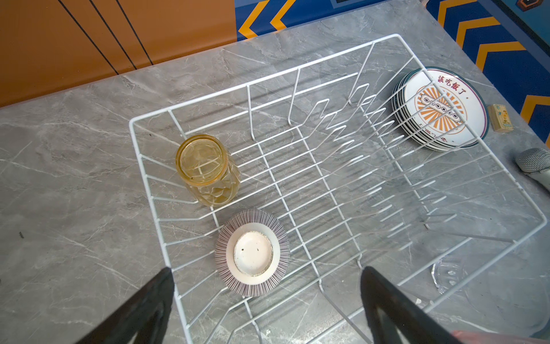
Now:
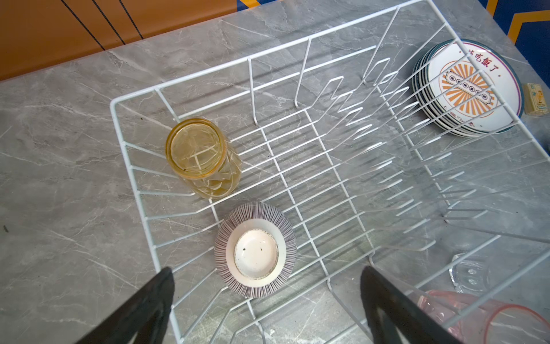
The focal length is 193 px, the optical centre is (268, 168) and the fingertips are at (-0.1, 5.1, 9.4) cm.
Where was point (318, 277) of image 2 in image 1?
[310, 279]
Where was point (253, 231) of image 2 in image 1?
[251, 233]
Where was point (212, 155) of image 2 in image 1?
[214, 167]
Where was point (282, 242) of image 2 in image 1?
[277, 244]
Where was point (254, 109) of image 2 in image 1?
[251, 127]
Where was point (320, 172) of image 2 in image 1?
[311, 182]
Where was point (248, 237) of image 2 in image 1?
[246, 238]
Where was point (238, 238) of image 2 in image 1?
[237, 239]
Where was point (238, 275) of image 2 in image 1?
[237, 273]
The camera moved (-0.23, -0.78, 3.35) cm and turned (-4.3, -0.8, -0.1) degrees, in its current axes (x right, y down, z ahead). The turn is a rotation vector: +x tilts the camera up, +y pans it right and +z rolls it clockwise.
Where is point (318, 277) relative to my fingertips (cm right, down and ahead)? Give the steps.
In image 1: (310, 279)
Lens distortion: small
With the camera's turn undone = (310, 279) rotated by (4.3, 0.8, 0.1) degrees = (311, 261)
Disparity in y = 261 − 277 = -16 px
Pixels from centre = 261 − 168 = 93 px
Depth = (focal length × move down − pixels from centre × move ahead) ÷ disparity = (193 × (-0.78) − 93 × 3.35) ÷ (-16) = (-150.54 − 311.55) ÷ (-16) = -462.09 ÷ (-16) = 28.9 cm
Right of the camera ≈ 7.5 cm
Down from the camera ≈ 15.2 cm
From the fingertips = (right, down, depth) − fingertips = (7.5, 15.2, 28.9) − (-0.1, 5.1, 9.4) = (7.6, 10.1, 19.5) cm
Between the fingers? no
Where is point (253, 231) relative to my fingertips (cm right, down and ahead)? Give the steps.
In image 1: (251, 233)
Lens distortion: small
With the camera's turn undone = (251, 233) rotated by (4.3, 0.8, 0.1) degrees = (254, 217)
Disparity in y = 217 − 231 = -14 px
Pixels from centre = 217 − 168 = 49 px
Depth = (focal length × move down − pixels from centre × move ahead) ÷ disparity = (193 × (-0.78) − 49 × 3.35) ÷ (-14) = (-150.54 − 164.15) ÷ (-14) = -314.69 ÷ (-14) = 22.5 cm
Right of the camera ≈ -1.7 cm
Down from the camera ≈ 6.9 cm
From the fingertips = (right, down, depth) − fingertips = (-1.7, 6.9, 22.5) − (-0.1, 5.1, 9.4) = (-1.6, 1.8, 13.1) cm
Between the fingers? no
